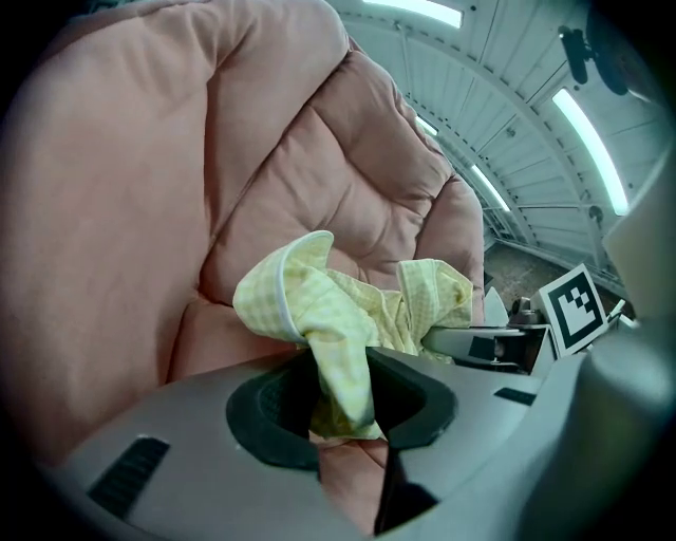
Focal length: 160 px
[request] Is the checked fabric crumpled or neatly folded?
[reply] Crumpled
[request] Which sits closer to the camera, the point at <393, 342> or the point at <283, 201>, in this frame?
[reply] The point at <393, 342>.
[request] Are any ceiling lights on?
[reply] Yes, several are lit.
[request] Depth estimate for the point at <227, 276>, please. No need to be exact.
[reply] Roughly 0.15 m.
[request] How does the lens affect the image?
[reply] It is a wide fisheye view with curved lines and dark corners.
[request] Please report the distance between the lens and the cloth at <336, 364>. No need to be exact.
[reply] Roughly 0.08 m.
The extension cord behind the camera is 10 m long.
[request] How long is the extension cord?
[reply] 10 m
